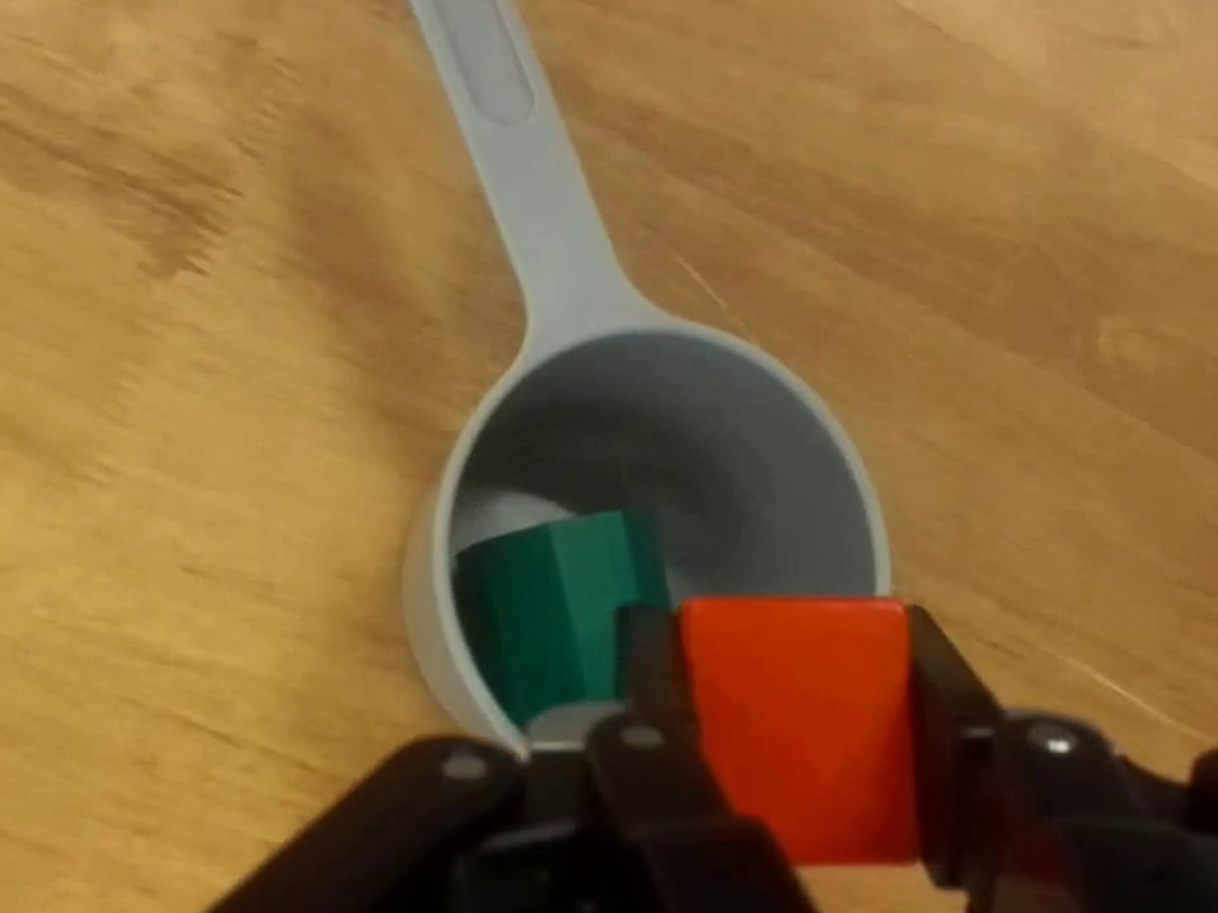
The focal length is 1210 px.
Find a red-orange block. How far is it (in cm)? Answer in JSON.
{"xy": [791, 656], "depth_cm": 15.5}
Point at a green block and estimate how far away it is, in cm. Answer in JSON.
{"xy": [551, 577], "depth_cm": 23.5}
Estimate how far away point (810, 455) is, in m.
0.23
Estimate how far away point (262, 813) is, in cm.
23.7
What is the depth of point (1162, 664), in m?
0.32
